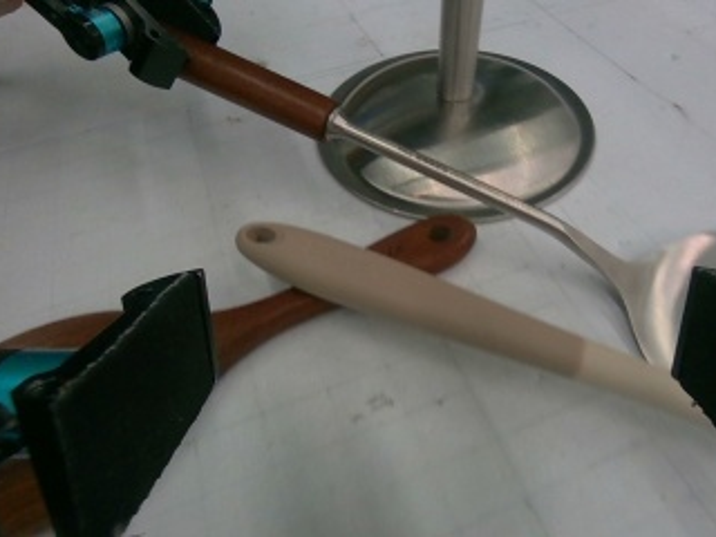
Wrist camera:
To grasp the brown handle near (222, 72), the gripper must open about 16 mm.
Judging from the image, the brown handle near (222, 72) is about 61 mm long.
In this image, the depth of the brown handle near (222, 72) is roughly 188 mm.
As far as I can tell, the beige handle near (341, 274) is 169 mm from the camera.
